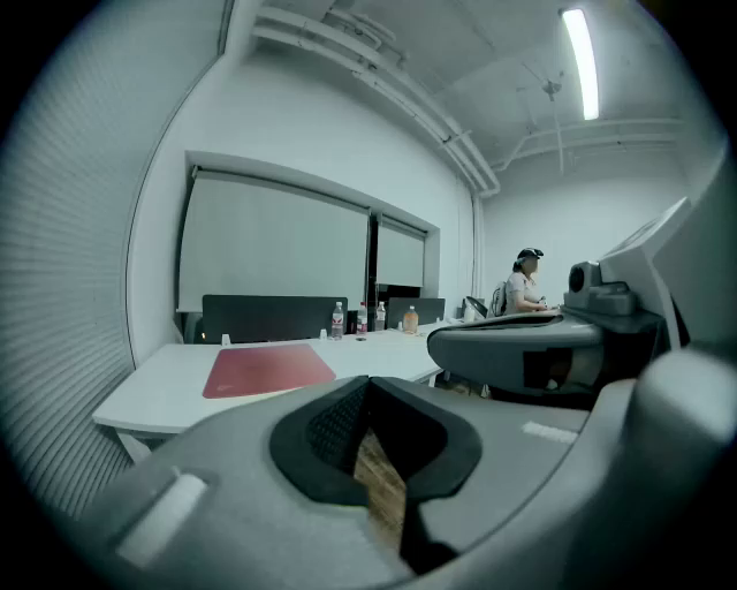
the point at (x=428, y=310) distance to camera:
5.4 feet
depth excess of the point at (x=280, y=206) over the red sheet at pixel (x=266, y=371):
1.4 feet
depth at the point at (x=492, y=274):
8.7 feet
